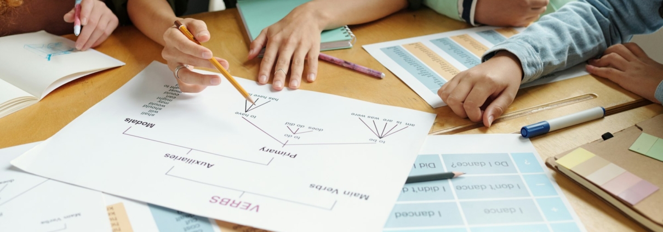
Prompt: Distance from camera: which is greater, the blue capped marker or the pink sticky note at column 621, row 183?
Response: the blue capped marker

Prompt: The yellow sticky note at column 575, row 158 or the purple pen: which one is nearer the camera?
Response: the yellow sticky note

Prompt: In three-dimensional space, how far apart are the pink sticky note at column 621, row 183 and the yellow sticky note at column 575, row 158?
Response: approximately 6.2 cm

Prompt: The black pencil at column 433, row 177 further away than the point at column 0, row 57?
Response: no

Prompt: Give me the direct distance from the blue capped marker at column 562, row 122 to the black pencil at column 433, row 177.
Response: approximately 24.2 cm

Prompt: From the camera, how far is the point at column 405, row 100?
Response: approximately 85.0 cm

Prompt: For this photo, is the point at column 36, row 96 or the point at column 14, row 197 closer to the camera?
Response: the point at column 14, row 197

